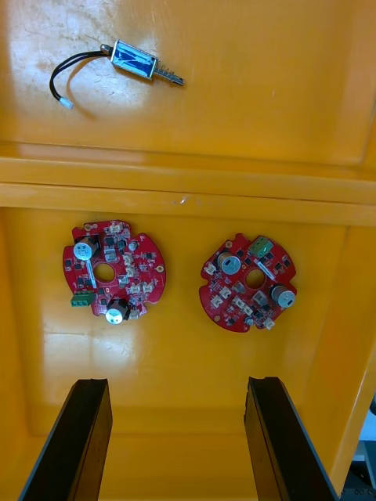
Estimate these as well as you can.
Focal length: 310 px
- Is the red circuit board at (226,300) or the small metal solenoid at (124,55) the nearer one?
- Going with the small metal solenoid.
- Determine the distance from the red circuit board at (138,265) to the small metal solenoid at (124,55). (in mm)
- About 157 mm.
